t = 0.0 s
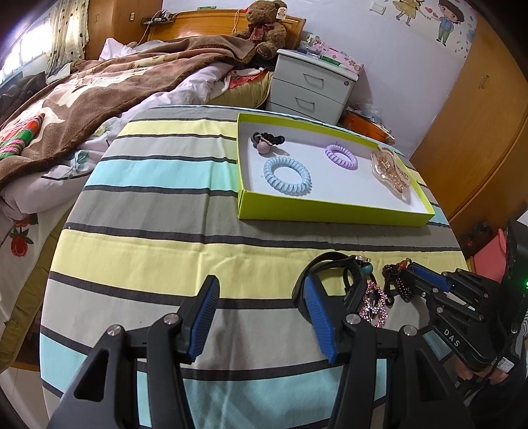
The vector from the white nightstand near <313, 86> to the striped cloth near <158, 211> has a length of 96 centimeters.
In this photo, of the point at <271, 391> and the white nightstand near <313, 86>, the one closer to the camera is the point at <271, 391>.
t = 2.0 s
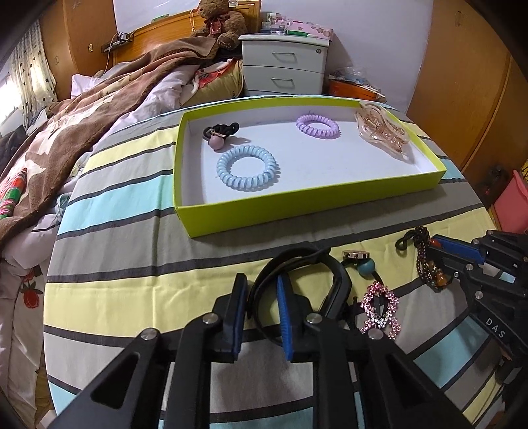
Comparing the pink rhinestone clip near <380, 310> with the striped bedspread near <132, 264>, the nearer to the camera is the pink rhinestone clip.
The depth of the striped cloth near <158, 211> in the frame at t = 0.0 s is 16 centimeters.
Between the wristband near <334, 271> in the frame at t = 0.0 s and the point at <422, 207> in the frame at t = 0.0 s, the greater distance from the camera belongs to the point at <422, 207> in the frame at t = 0.0 s.
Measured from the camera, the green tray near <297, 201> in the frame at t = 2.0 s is 13 centimeters away.
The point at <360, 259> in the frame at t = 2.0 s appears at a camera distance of 13 centimeters.
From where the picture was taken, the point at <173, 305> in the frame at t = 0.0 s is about 13 centimeters away.
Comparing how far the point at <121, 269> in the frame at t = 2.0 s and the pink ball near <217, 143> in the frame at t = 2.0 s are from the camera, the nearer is the point at <121, 269> in the frame at t = 2.0 s.
